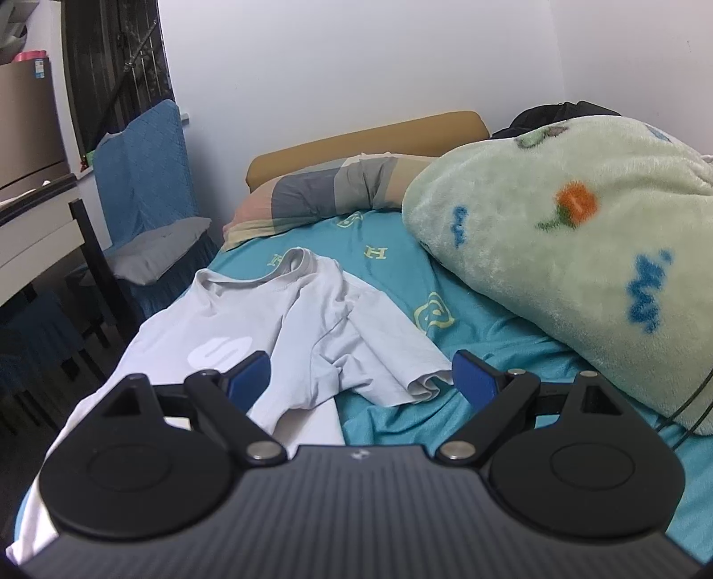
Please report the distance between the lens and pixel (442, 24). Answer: 87 cm
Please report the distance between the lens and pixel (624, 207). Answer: 21 cm
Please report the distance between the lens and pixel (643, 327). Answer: 18 cm
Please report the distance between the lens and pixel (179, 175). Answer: 103 cm
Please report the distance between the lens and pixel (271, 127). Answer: 112 cm
